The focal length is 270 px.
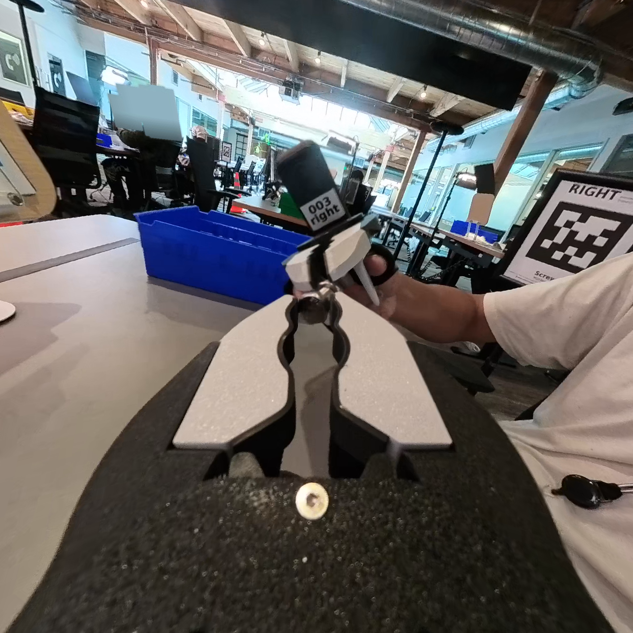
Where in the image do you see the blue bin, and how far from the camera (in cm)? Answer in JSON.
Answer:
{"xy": [212, 253], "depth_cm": 43.3}

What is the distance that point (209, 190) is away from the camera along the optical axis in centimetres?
201.1

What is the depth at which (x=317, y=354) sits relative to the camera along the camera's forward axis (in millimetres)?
386

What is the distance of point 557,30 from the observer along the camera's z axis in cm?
265.5

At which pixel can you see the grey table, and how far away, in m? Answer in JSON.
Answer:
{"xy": [85, 342], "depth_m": 0.292}

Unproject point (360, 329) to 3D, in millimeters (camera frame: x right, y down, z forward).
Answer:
(17, 5, 101)

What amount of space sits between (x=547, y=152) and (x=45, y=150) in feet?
19.91

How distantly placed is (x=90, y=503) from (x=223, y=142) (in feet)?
19.25

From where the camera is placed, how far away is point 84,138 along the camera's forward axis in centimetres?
224.8

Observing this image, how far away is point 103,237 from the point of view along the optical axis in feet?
1.86

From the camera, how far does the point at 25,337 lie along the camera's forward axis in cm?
27.7

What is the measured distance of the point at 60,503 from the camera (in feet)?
0.55

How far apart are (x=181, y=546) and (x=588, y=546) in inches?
16.52

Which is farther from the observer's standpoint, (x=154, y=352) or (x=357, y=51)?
(x=357, y=51)

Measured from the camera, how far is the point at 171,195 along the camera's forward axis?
13.788 ft

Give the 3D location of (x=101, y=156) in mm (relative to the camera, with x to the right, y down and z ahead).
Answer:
(-2827, -2111, 3496)

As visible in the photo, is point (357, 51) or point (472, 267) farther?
point (357, 51)

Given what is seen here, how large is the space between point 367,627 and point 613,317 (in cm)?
48.4

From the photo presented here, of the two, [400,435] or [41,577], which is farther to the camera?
[41,577]
